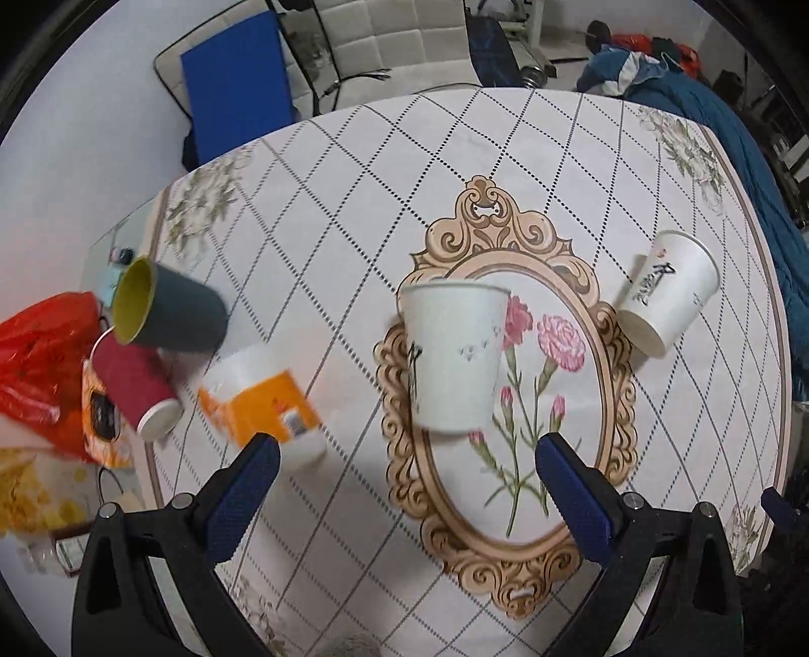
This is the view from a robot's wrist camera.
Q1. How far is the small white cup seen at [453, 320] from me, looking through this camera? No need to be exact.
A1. Around 0.19 m

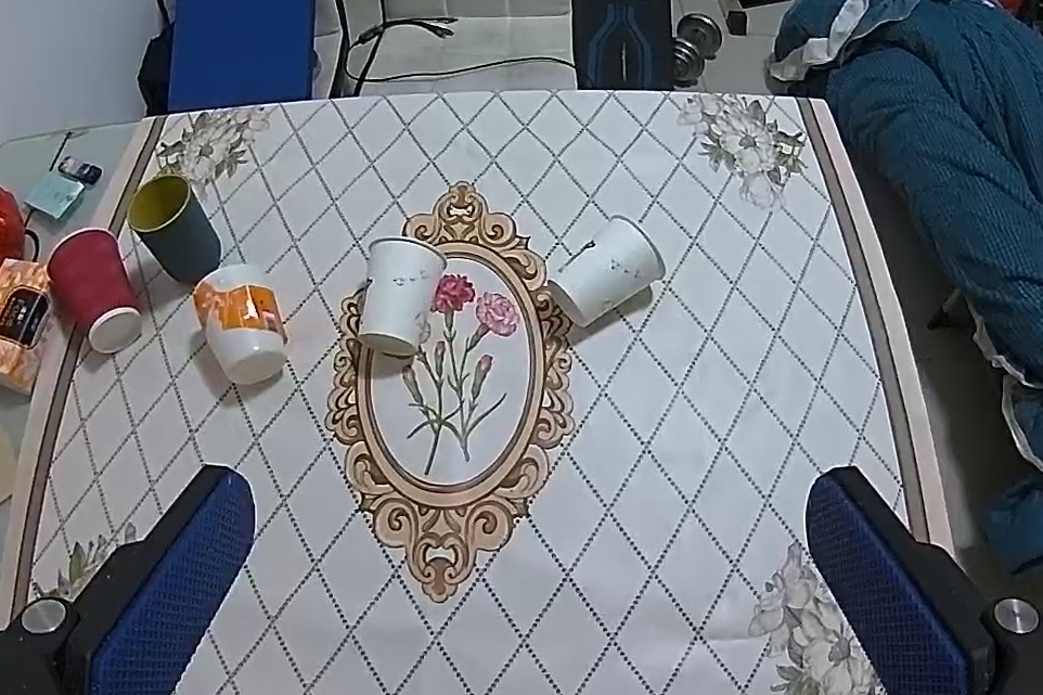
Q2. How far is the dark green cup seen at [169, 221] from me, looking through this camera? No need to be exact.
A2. Around 0.56 m

